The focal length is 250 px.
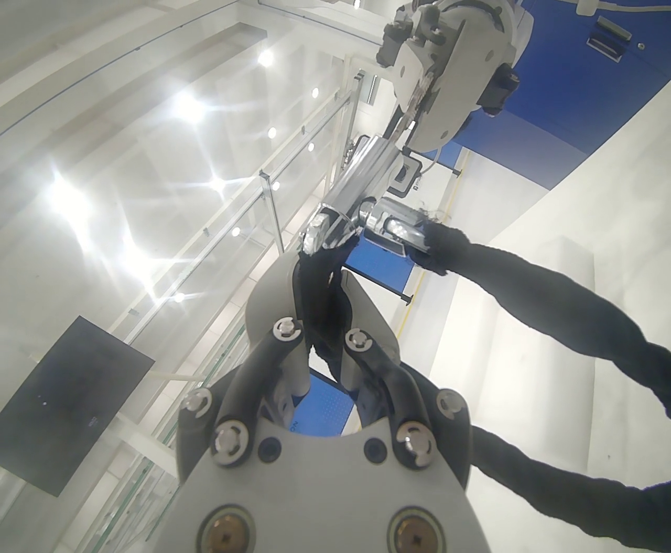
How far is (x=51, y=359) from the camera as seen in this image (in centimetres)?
241.9

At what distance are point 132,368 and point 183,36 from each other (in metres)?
3.93

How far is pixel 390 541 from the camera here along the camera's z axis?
0.05 meters

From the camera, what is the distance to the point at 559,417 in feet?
0.75

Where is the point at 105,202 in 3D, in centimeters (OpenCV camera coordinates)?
(-267.8, -90.5, 291.7)

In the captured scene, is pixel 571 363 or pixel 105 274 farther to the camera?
pixel 105 274

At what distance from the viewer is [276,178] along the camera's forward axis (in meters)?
4.44

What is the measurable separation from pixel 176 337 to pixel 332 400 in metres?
3.09

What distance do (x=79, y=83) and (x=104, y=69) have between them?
0.29 meters

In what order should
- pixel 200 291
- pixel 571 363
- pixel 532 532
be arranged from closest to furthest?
1. pixel 532 532
2. pixel 571 363
3. pixel 200 291

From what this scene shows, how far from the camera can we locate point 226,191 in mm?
4241

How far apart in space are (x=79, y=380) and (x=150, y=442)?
1.12 m

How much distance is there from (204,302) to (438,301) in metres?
3.98

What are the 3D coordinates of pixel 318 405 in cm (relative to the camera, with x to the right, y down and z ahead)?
(-7.9, 148.8, 290.1)

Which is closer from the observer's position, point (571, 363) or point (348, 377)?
point (348, 377)

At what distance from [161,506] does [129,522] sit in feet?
1.60

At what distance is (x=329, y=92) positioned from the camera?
16.650 ft

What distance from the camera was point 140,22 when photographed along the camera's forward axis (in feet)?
8.06

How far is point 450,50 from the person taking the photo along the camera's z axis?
0.10 meters

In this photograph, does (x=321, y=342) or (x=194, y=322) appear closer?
(x=321, y=342)

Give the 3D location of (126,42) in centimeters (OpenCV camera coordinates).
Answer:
(-215.5, -253.7, 242.8)

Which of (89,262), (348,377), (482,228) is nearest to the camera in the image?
(348,377)

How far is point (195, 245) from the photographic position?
402.2 centimetres
